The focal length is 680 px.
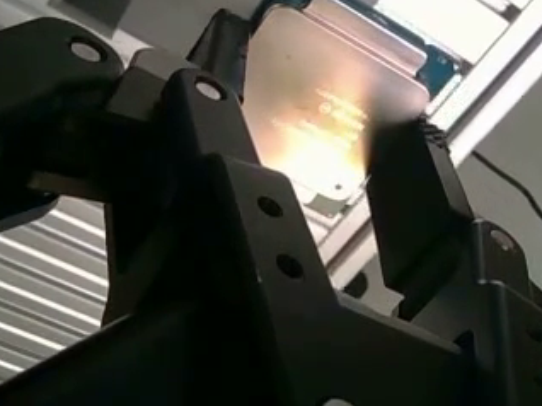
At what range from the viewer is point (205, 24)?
34.9 centimetres

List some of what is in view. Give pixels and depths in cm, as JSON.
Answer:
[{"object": "cpu", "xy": [328, 91], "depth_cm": 14.2}]

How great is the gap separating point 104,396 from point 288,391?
0.057 feet

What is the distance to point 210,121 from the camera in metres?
0.10

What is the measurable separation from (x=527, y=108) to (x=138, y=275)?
136.2 centimetres

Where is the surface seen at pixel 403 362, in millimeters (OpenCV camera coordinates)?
(16, 19, 84)

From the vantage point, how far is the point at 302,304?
75mm

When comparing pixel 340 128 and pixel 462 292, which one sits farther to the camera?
pixel 340 128

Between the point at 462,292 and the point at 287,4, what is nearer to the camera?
the point at 462,292

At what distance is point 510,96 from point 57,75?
1.084 feet

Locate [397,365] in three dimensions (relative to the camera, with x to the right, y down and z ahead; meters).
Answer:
(0.015, 0.019, 0.083)

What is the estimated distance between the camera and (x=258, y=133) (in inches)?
5.86

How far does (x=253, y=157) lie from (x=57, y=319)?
44.3cm

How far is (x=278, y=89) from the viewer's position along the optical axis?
0.465ft

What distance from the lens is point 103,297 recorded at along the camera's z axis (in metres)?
0.49

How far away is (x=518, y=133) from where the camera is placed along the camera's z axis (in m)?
1.37

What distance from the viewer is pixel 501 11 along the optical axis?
13.75 inches

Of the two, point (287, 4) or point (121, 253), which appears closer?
point (121, 253)
